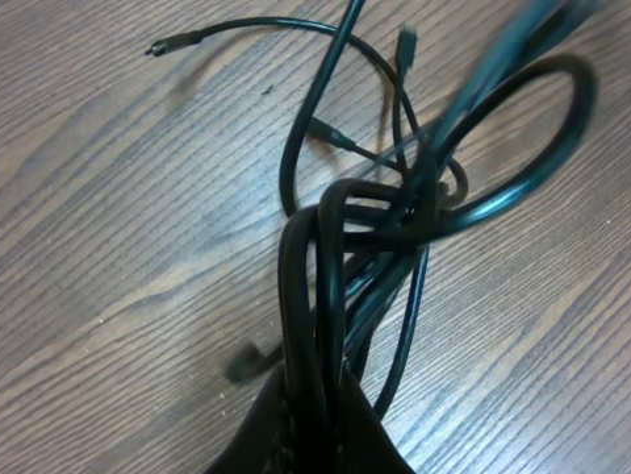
What's the distance from my viewpoint to the surface at 410,349? I need it in inches.

Roughly 10.9 inches.

What's the distance from my viewpoint to the surface at 255,169? I need it in inches.

Roughly 11.0 inches.

What's the distance from my viewpoint to the surface at 58,266? I need it in inches.

Roughly 10.4 inches.

What's the distance from my viewpoint to the surface at 93,393? I need it in inches.

Roughly 10.3 inches.

What's the distance from my viewpoint to the surface at 272,357? I need it in inches.

Roughly 10.7 inches.

